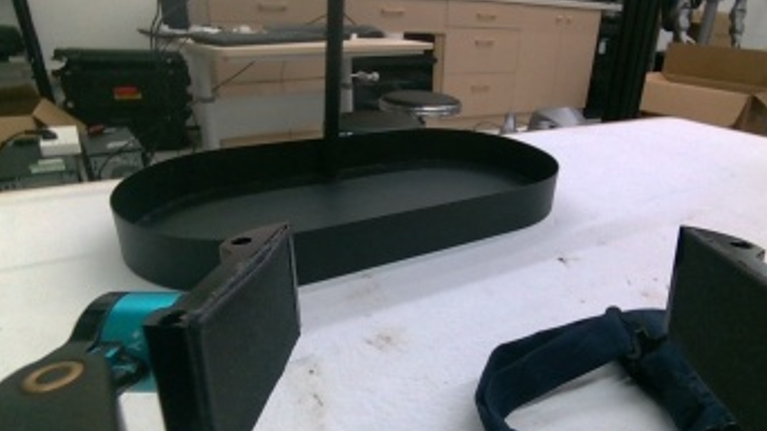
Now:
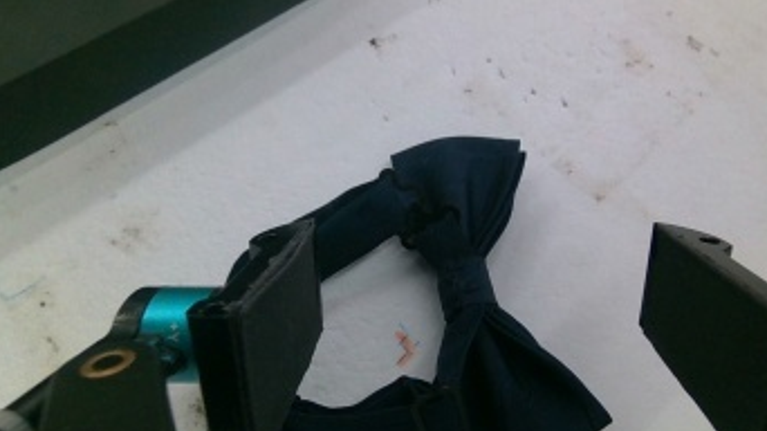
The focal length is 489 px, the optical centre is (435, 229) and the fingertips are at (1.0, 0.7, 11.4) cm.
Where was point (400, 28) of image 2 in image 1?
[580, 255]
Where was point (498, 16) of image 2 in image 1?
[655, 258]
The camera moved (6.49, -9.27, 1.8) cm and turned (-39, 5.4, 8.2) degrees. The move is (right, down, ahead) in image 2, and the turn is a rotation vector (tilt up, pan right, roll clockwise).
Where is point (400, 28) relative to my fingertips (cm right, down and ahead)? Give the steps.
In image 1: (580, 255)
Lens distortion: small
Corrected for the turn = (580, 255) rotated by (39, -5.4, -8.2) degrees = (533, -145)
Shift in y = -145 - 28 = -173 px
Pixels from centre = -145 - 229 = -374 px
Depth = (focal length * move down - pixels from centre * move ahead) / shift = (489 * (-9.27) - (-374) * 1.8) / (-173) = (-4533.03 - (-673.2)) / (-173) = -3859.83 / (-173) = 22.3 cm
Right of the camera = (x - centre x) * depth / focal length = (400 - 435) * 22.3 / 489 = -1.6 cm
Down from the camera = (y - centre y) * depth / focal length = (28 - 229) * 22.3 / 489 = -9.2 cm
Offset = (right, down, depth) - fingertips = (-1.6, -9.2, 22.3) - (1.0, 0.7, 11.4) = (-2.6, -9.9, 10.9) cm
Between the fingers? no
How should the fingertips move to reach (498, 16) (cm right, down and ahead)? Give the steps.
In image 1: (655, 258)
Lens distortion: small
Corrected for the turn = (655, 258) rotated by (39, -5.4, -8.2) degrees = (621, -153)
Shift in y = -153 - 16 = -169 px
Pixels from centre = -153 - 229 = -382 px
Depth = (focal length * move down - pixels from centre * move ahead) / shift = (489 * (-9.27) - (-382) * 1.8) / (-169) = (-4533.03 - (-687.6)) / (-169) = -3845.43 / (-169) = 22.8 cm
Right of the camera = (x - centre x) * depth / focal length = (498 - 435) * 22.8 / 489 = 2.9 cm
Down from the camera = (y - centre y) * depth / focal length = (16 - 229) * 22.8 / 489 = -9.9 cm
Offset = (right, down, depth) - fingertips = (2.9, -9.9, 22.8) - (1.0, 0.7, 11.4) = (1.9, -10.6, 11.4) cm
Between the fingers? no
